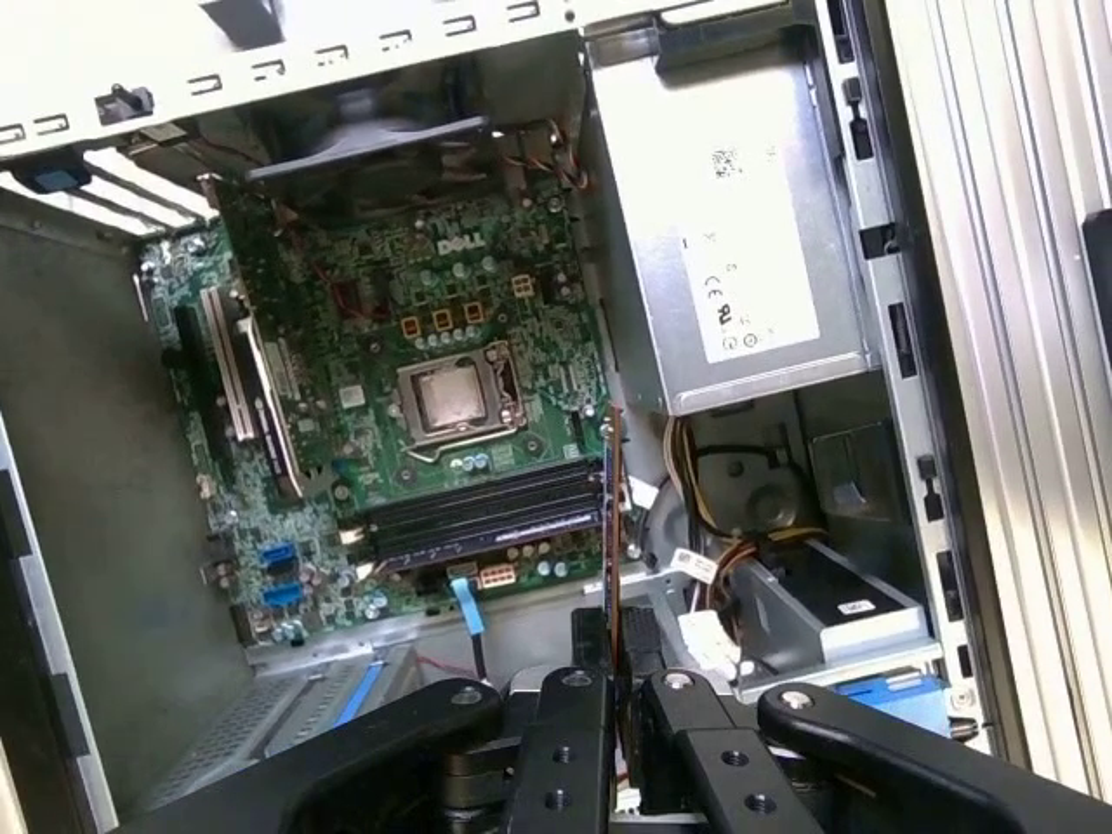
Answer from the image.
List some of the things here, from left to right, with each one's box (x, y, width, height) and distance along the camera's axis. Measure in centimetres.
- green motherboard: [142, 182, 466, 461], 39.5 cm
- silver CPU processor: [398, 342, 125, 106], 39.1 cm

